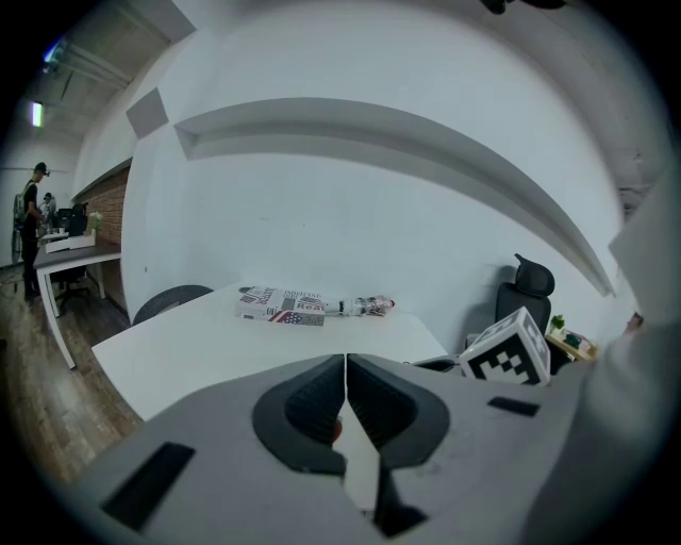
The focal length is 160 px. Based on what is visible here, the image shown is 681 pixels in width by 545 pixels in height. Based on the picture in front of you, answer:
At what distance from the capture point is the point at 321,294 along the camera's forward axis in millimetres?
671

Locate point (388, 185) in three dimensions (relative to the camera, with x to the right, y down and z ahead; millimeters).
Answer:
(185, -343, 578)

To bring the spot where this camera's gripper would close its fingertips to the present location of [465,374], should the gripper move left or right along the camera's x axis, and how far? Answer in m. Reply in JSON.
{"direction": "right", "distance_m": 0.104}

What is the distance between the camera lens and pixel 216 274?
0.686 metres

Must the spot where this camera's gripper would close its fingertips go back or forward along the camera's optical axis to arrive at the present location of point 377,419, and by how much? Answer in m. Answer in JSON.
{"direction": "back", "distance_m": 0.040}

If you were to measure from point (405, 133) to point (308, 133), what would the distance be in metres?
0.404

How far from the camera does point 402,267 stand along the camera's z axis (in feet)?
2.082

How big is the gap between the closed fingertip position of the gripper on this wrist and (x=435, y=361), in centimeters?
18.7

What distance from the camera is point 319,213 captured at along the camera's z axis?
0.613 metres

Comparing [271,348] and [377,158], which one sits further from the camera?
[377,158]

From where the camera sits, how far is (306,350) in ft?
1.119

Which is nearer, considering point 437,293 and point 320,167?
point 320,167

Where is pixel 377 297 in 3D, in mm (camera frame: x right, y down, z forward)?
(137, 99, 614)

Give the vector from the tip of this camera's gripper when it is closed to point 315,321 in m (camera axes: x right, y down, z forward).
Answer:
(-0.085, 0.091, 0.340)

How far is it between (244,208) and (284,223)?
0.215 metres

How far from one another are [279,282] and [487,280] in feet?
3.220

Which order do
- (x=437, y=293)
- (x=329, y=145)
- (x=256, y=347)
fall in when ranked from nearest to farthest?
(x=256, y=347) → (x=329, y=145) → (x=437, y=293)

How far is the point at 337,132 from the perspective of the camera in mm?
546

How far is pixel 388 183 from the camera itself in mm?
577

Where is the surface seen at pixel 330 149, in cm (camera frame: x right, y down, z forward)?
(-4.8, -50.2, 56.3)

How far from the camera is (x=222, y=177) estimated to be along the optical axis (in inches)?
23.60

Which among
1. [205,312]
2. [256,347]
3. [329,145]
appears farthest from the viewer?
[329,145]

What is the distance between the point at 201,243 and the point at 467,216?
1.272m

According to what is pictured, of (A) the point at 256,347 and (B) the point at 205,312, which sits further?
(B) the point at 205,312

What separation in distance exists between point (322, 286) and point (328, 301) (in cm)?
11.6

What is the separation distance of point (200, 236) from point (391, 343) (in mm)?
973

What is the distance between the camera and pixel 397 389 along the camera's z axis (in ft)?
0.201
